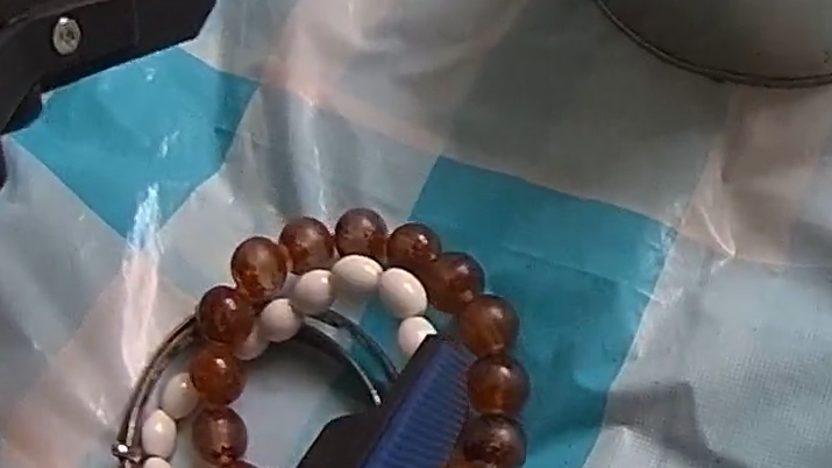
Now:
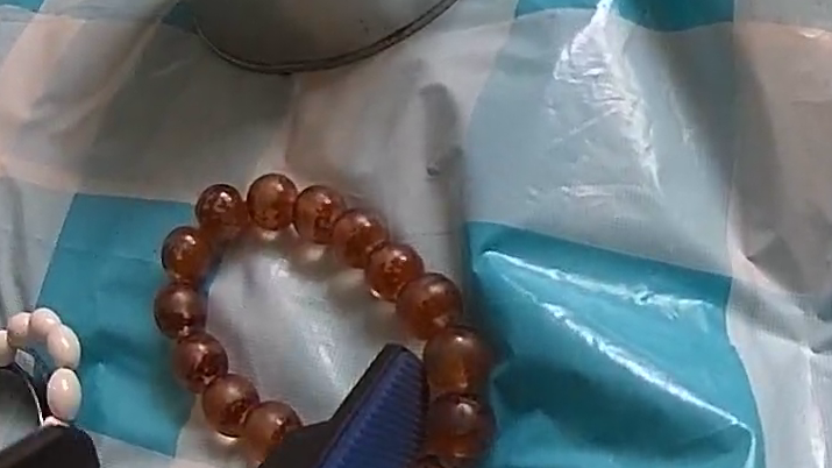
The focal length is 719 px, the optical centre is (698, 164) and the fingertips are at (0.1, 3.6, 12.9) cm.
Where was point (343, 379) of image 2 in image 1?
[810, 424]
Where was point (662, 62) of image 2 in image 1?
out of view
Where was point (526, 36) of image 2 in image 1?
out of view
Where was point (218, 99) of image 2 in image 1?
[636, 89]
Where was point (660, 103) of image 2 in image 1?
out of view
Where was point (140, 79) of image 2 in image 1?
[523, 39]
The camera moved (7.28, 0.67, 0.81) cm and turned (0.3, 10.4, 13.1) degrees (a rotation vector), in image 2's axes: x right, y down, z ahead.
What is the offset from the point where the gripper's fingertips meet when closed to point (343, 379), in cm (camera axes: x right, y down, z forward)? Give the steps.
Same point in image 1: (810, 424)
Lens distortion: too large to triangulate
Depth by eye ≈ 11.1 cm
Right of the camera ≈ -6.2 cm
Down from the camera ≈ 3.8 cm
From the fingertips = (right, down, depth) − fingertips = (-6.2, 3.8, 11.1) − (0.1, 3.6, 12.9) = (-6.3, 0.2, -1.8) cm
Would closing now pinch that exact spot? no
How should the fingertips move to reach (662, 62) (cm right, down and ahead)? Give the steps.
Same point in image 1: out of view, so can't triangulate
Depth by eye ≈ 15.3 cm
Right of the camera = (x − centre x) × depth ÷ focal length = (662 − 698) × 15.3 ÷ 719 = -0.8 cm
Down from the camera = (y − centre y) × depth ÷ focal length = (62 − 164) × 15.3 ÷ 719 = -2.2 cm
From the fingertips = (right, down, depth) − fingertips = (-0.8, -2.2, 15.3) − (0.1, 3.6, 12.9) = (-0.9, -5.8, 2.4) cm
Would closing now pinch that exact spot? no
